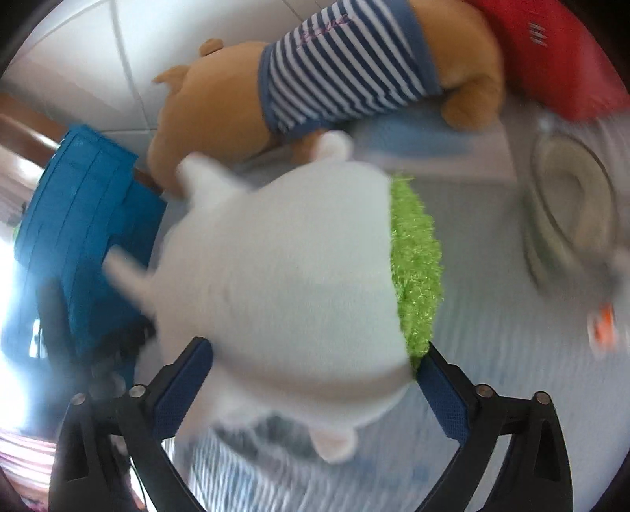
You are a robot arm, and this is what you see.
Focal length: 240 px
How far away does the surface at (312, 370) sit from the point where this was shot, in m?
0.092 m

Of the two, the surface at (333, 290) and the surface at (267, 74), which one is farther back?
The surface at (267, 74)

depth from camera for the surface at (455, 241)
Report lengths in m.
0.148 m

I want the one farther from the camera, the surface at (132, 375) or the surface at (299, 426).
The surface at (132, 375)

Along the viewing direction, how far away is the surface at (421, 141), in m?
0.177 m

